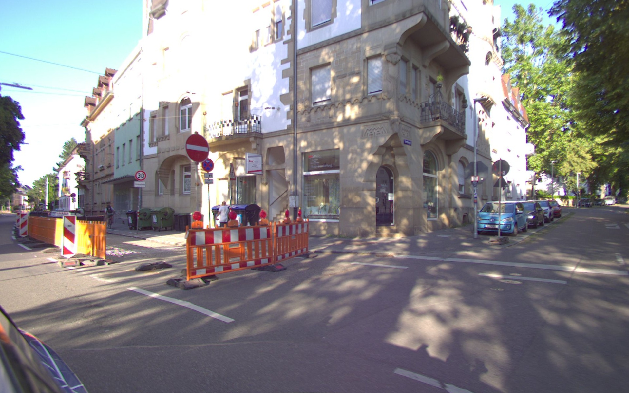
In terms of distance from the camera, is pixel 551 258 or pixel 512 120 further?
pixel 512 120

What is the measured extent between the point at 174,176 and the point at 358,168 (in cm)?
1349

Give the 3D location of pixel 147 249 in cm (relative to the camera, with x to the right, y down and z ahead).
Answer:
(-718, 231, 1450)

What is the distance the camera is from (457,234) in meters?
15.2

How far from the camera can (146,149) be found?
933 inches

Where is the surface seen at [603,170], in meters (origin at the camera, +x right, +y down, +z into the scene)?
(51.33, -4.18, 56.99)

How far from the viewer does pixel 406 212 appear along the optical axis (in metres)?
13.7

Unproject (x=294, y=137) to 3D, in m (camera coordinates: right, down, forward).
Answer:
(-0.75, -2.69, 15.66)

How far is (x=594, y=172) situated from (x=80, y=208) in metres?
91.1

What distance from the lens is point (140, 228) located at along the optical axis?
20986 mm

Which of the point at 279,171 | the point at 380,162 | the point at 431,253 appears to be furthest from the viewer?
the point at 279,171

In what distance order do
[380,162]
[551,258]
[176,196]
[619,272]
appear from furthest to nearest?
[176,196] > [380,162] > [551,258] > [619,272]

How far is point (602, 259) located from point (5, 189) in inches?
3818

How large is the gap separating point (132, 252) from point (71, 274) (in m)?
5.20

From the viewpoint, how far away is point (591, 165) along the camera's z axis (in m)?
52.0

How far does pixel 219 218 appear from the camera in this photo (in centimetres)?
1526

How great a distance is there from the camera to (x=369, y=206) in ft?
44.5

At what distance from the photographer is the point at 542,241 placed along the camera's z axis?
42.0 feet

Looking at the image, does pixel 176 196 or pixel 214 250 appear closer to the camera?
pixel 214 250

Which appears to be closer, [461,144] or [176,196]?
[461,144]

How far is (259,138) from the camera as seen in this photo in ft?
54.2

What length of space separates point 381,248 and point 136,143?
2189cm

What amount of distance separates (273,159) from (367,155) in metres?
5.71
